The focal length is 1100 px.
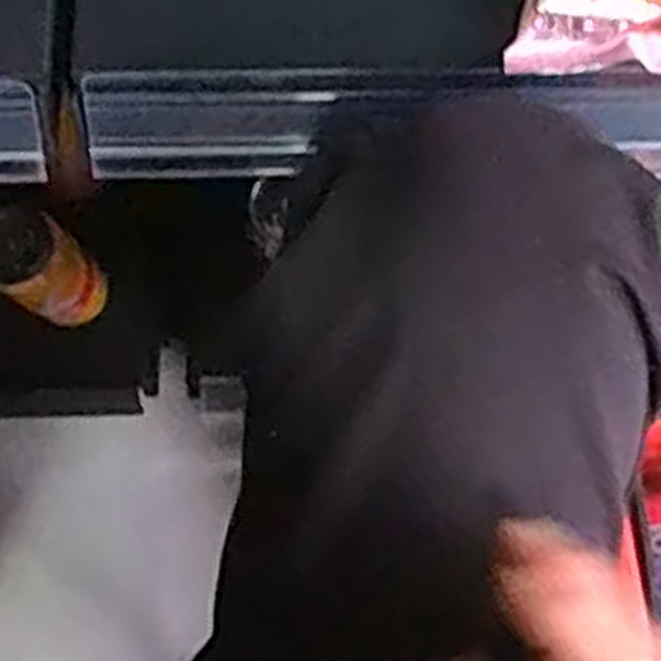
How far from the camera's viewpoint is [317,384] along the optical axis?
0.39 metres

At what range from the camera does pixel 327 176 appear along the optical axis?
1.333 feet

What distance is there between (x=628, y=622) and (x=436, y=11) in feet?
0.98

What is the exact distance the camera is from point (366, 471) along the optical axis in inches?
14.84

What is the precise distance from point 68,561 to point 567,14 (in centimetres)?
55.5

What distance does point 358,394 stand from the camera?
37.8 cm

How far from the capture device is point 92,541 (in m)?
0.81

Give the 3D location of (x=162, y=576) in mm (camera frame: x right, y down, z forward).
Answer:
(-120, 175, 810)

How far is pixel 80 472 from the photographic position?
82.4cm

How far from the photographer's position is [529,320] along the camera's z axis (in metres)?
0.36

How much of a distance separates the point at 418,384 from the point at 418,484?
0.113 feet

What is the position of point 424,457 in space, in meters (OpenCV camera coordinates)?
(0.031, 0.042, 0.371)

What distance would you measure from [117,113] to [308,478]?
0.585 feet

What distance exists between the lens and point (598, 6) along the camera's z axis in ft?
1.39

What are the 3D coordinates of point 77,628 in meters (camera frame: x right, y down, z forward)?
(-0.179, 0.209, 0.803)

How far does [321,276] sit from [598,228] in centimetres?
10.0

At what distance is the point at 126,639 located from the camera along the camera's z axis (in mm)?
810
